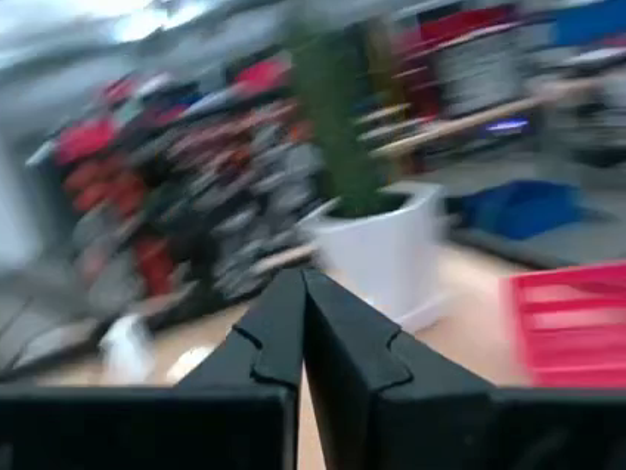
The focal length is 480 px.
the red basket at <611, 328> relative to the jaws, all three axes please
Getting the fingertips onto the red basket at <611, 328> requires moving 0.295 m right, 0.184 m down and 0.247 m forward.

